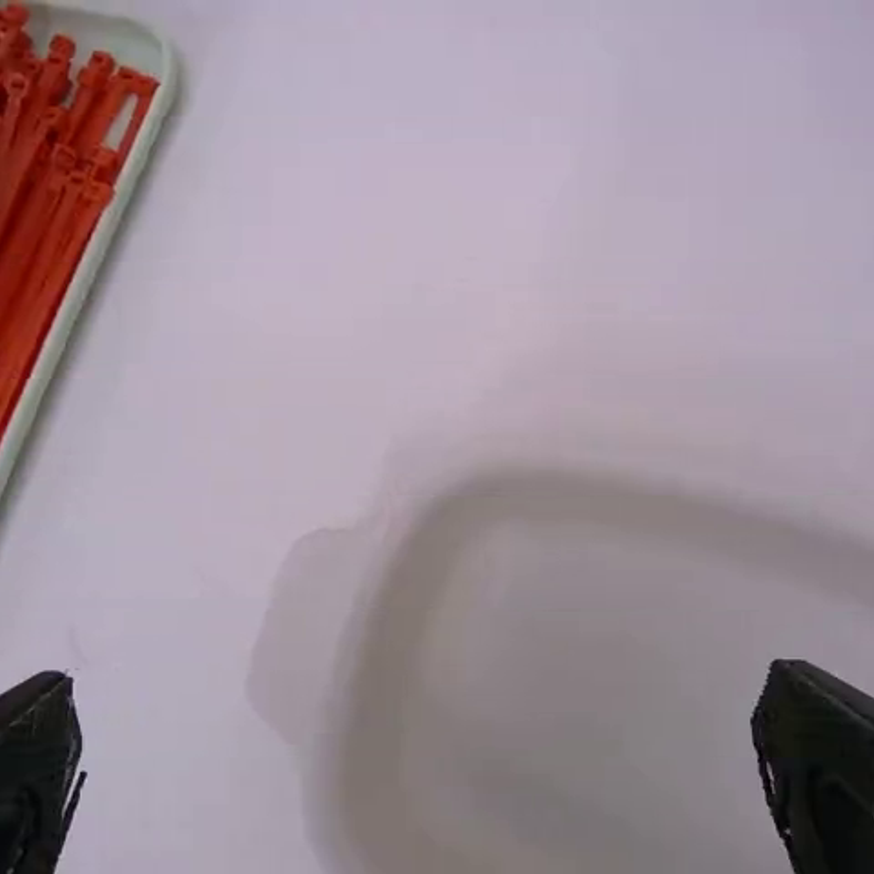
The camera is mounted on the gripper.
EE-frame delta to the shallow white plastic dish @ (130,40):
left 12.9 cm, up 9.7 cm, forward 28.7 cm
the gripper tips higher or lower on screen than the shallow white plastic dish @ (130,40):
lower
